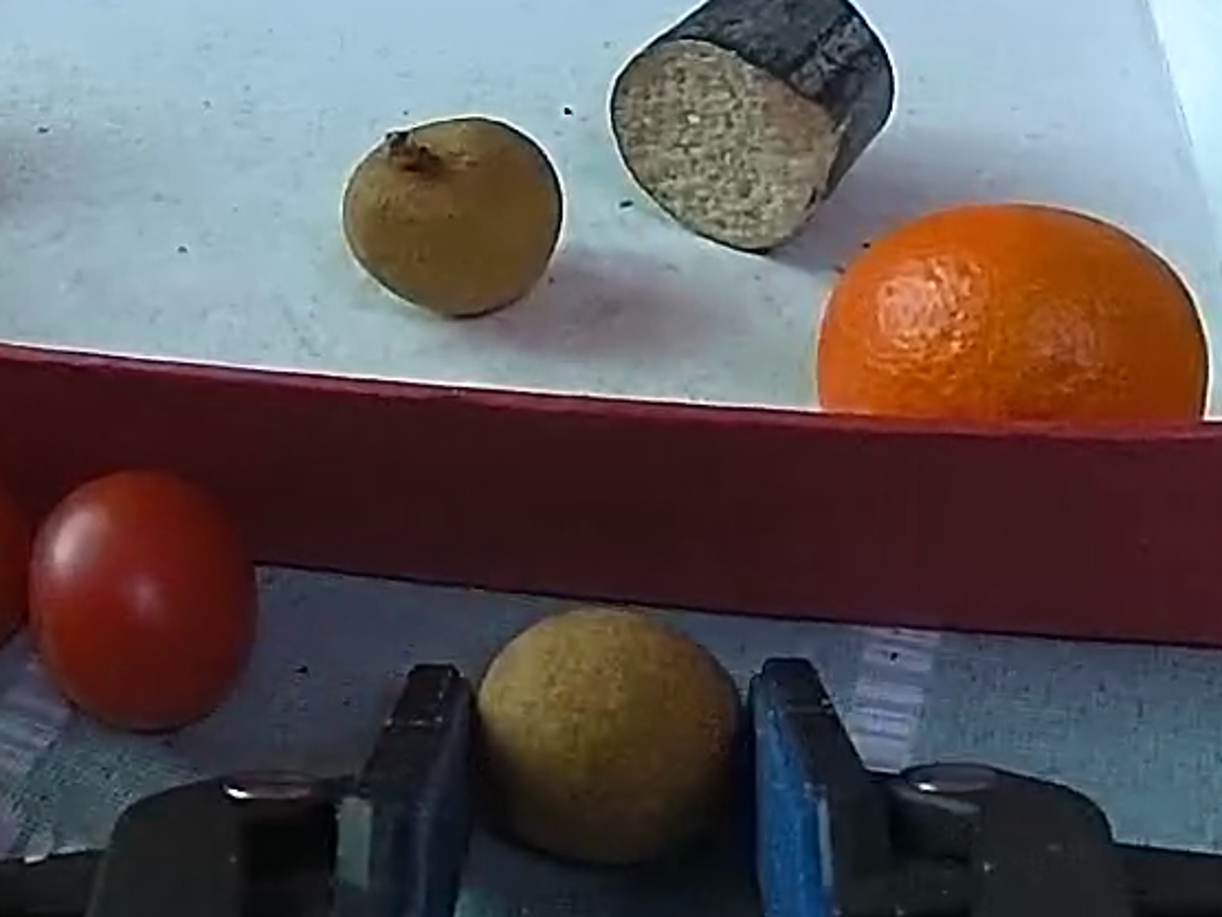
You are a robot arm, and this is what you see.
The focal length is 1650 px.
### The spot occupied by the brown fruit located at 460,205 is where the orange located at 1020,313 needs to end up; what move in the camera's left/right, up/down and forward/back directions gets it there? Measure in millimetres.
65 millimeters to the left, 15 millimeters up and 48 millimeters forward

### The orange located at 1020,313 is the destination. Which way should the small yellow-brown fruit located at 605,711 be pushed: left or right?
right

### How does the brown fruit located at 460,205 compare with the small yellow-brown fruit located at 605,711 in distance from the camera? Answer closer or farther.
farther

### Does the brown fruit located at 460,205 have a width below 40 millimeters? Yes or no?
yes

